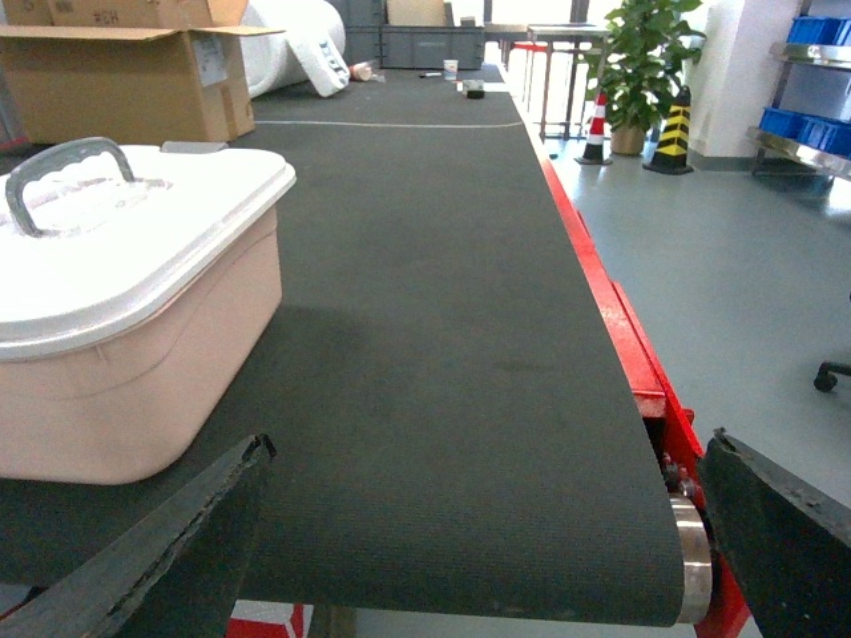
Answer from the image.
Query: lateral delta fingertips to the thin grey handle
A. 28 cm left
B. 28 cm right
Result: A
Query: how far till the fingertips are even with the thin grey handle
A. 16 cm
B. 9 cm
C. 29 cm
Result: C
